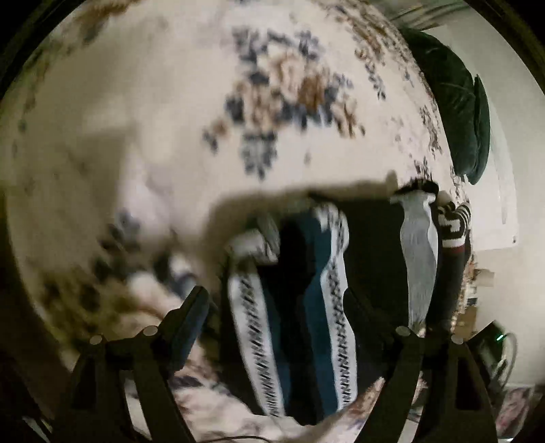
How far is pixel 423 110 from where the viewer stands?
456 mm

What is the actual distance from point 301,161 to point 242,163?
2.33 inches

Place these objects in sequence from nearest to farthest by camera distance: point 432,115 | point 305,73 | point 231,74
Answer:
point 231,74, point 305,73, point 432,115

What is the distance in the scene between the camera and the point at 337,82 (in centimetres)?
22.5

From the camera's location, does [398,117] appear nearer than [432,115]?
Yes

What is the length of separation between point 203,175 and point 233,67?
0.372 ft

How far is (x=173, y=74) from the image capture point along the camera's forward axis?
0.416ft

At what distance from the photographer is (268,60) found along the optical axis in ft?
0.553

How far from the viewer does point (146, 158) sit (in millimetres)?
133

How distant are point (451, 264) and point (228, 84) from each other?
1.492ft

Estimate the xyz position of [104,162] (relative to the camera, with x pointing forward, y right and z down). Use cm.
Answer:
(11.6, -13.4, -5.3)

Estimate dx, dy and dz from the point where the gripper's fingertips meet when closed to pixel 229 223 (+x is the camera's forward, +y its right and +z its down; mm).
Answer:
(26, -35, -39)

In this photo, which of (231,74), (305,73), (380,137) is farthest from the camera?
(380,137)

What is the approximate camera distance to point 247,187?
0.534 feet

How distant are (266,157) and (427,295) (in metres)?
0.251

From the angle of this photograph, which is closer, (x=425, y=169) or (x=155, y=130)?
(x=155, y=130)

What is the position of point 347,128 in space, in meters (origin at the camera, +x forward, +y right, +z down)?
(0.225, 0.091, -0.127)

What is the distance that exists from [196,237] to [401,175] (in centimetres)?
32.5

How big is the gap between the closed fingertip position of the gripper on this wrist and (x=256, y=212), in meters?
0.061

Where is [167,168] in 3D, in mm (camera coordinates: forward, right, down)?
(140, -83, -47)

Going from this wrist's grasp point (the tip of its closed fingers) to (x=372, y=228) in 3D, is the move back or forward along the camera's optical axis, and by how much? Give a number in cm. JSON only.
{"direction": "forward", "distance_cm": 6.6}

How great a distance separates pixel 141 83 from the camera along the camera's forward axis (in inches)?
4.61

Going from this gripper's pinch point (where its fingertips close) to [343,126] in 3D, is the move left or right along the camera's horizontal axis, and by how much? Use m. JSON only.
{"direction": "right", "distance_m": 0.084}

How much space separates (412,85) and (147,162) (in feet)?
2.441

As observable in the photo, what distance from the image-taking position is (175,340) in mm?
67

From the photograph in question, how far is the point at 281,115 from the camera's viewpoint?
0.176 metres
